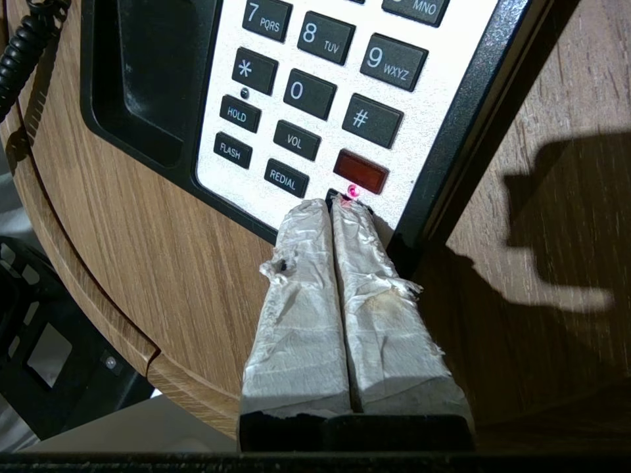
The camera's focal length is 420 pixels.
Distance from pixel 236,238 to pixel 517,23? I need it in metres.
0.132 m
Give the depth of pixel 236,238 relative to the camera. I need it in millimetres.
187 mm
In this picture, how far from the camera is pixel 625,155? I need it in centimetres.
11.7 cm
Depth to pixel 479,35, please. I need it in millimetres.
93 mm
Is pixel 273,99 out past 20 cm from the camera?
No
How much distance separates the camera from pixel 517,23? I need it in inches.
3.5 in
